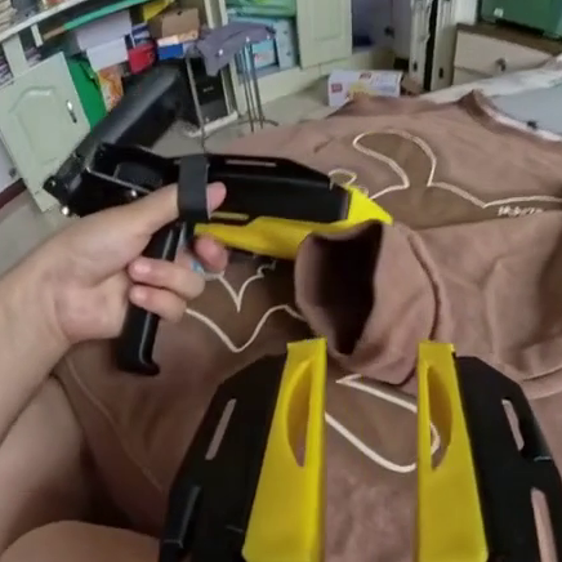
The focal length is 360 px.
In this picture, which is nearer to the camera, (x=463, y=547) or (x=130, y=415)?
(x=463, y=547)

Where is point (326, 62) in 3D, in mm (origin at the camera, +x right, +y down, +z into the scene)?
(246, -1560, 2362)

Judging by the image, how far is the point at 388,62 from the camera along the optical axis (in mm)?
2585

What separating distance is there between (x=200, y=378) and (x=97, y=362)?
0.097 metres

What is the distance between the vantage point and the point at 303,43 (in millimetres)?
2199

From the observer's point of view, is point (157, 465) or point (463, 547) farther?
point (157, 465)

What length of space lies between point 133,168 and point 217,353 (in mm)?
142

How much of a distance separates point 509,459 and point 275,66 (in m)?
2.721

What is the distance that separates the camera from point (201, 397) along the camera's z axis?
0.788 ft

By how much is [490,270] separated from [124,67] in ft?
8.182

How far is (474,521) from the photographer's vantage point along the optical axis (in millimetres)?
50

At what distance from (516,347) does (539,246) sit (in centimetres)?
13.2

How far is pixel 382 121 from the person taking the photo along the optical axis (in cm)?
55.9

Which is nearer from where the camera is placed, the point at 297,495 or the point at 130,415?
the point at 297,495

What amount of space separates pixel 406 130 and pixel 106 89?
7.011 feet

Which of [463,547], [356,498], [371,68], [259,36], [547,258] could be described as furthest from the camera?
[371,68]

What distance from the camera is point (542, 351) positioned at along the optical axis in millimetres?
213

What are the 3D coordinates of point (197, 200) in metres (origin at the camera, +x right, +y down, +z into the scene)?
(-0.050, -0.048, 0.217)

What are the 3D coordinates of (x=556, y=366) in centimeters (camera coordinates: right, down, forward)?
(19.7, 5.6, 20.3)

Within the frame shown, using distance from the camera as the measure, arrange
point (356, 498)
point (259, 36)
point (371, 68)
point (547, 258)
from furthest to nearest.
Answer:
point (371, 68) > point (259, 36) > point (547, 258) > point (356, 498)

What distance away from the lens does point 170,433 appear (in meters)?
0.223

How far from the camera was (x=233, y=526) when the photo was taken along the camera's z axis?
60 millimetres

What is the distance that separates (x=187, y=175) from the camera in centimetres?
22.0
